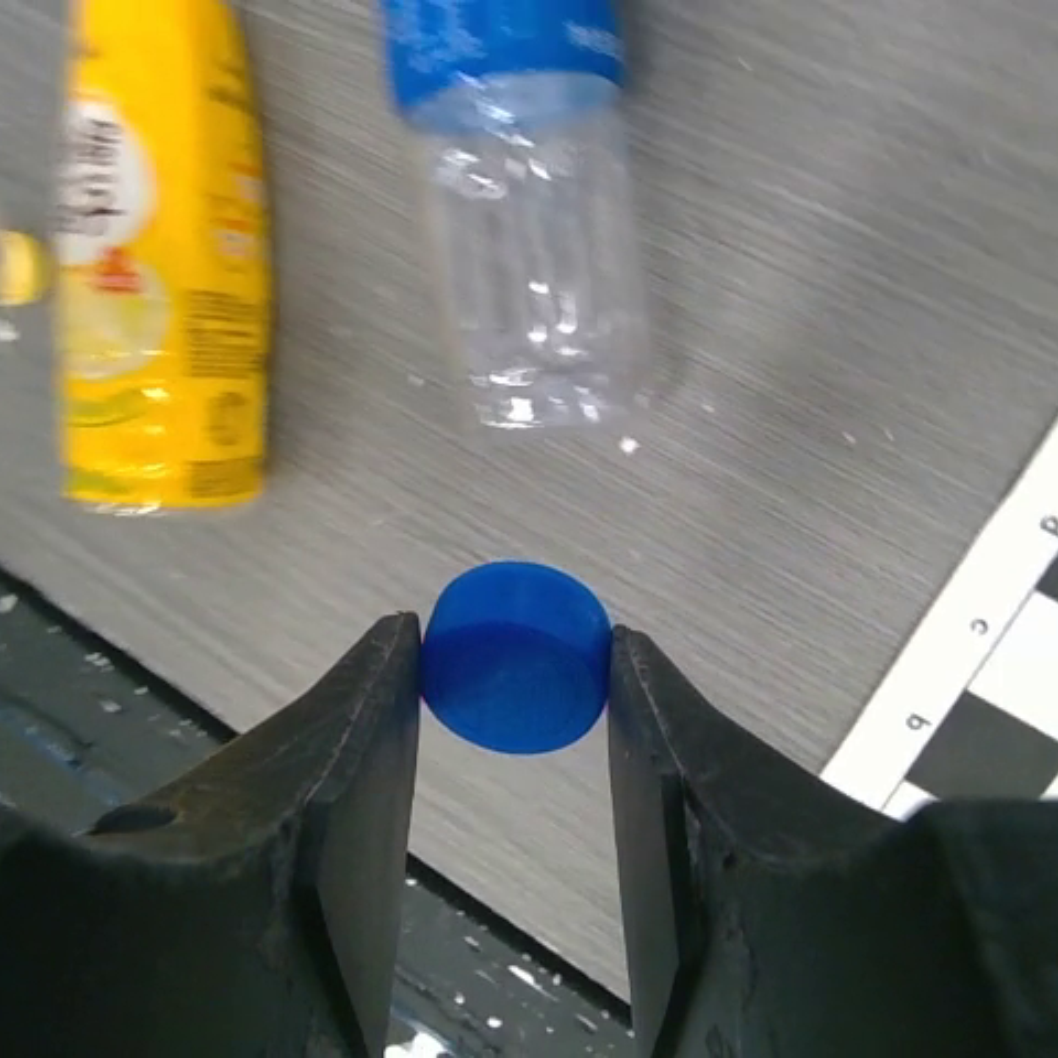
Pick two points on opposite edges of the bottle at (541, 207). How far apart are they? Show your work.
True span ≈ 6.0 cm
Opposite edges: (425, 218), (632, 199)
Span in pixels = √((632 - 425)² + (218 - 199)²) = 208 px
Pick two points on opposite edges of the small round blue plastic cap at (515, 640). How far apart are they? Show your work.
True span ≈ 3.0 cm
Opposite edges: (515, 563), (515, 752)
Span in pixels = 752 - 563 = 189 px
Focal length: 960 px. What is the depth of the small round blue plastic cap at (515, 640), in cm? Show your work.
Distance from the camera = focal length × true span / span in pixels = 960 × 3.0 / 189 = 15.2 cm
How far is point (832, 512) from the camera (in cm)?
30.1
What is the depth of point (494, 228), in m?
0.265
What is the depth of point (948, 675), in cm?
29.8
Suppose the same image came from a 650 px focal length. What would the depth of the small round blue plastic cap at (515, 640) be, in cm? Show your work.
Distance from the camera = focal length × true span / span in pixels = 650 × 3.0 / 189 = 10.3 cm
